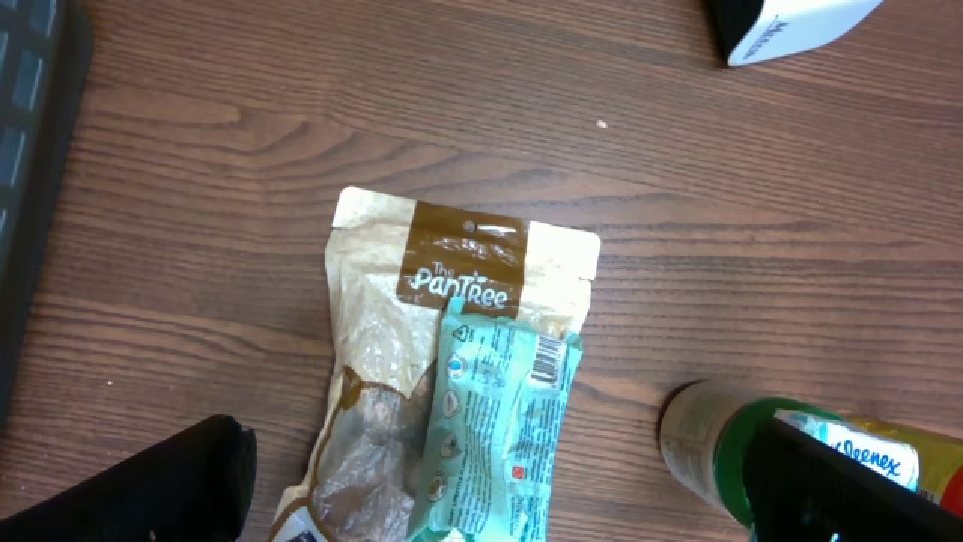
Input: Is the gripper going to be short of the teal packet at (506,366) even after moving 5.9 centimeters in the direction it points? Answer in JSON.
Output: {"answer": true}
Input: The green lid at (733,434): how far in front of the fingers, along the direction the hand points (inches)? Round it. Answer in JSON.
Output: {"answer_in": 4}
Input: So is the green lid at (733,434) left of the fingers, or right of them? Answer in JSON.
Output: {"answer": "right"}
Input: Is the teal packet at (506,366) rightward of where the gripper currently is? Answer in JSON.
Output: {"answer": true}
